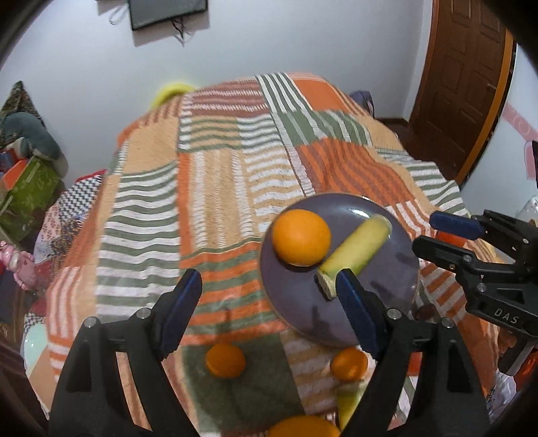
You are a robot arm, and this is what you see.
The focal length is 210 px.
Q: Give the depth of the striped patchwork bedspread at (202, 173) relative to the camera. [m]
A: 0.317 metres
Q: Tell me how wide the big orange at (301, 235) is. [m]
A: 0.063 metres
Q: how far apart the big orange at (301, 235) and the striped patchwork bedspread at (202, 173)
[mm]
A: 200 millimetres
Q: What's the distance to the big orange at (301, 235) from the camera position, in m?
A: 0.206 metres
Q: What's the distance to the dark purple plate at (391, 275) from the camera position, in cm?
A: 21.0 centimetres
